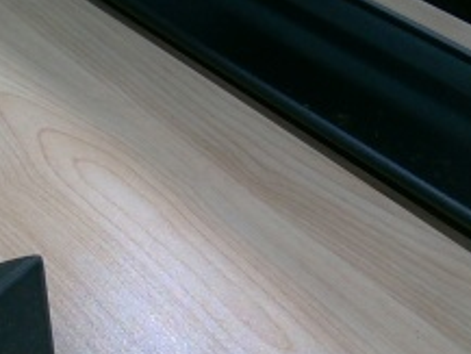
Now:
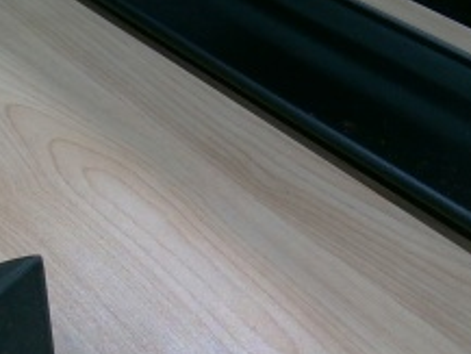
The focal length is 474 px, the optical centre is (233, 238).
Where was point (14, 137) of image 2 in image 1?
[1, 127]
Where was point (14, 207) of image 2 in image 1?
[1, 198]
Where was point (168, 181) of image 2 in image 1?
[160, 173]
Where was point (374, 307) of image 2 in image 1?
[368, 301]
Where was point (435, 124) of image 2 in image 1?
[429, 117]
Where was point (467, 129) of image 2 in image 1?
[461, 122]
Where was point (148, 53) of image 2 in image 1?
[140, 41]
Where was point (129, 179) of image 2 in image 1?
[120, 170]
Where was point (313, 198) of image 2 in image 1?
[307, 191]
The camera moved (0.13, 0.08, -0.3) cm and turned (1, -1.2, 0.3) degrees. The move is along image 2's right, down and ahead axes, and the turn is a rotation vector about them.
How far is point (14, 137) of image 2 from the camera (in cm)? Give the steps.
Match in image 1: (1, 127)
Lens distortion: small
Without the rotation = (1, 127) rotated by (-1, 1.2, -0.3) degrees = (14, 138)
Parallax in y = 138 − 137 = 1 px, too small to triangulate
Depth ≈ 22.6 cm
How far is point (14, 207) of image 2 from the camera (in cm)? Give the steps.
Match in image 1: (1, 198)
Lens distortion: small
Without the rotation = (1, 198) rotated by (-1, 1.2, -0.3) degrees = (13, 208)
Parallax in x = 13 − 14 = -1 px, too small to triangulate
Depth ≈ 19.5 cm
